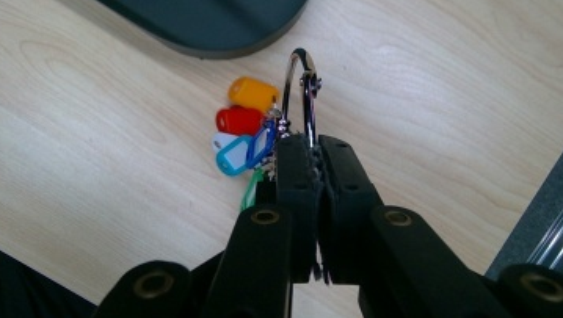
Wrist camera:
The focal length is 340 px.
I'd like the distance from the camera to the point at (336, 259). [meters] 0.083 meters.
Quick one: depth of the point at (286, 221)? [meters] 0.073 meters, roughly.
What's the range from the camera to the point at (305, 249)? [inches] Depth: 3.2 inches.
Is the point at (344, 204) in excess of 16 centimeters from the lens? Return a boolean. false
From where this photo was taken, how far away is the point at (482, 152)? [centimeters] 27.5 centimeters.
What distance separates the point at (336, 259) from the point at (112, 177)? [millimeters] 224 millimeters
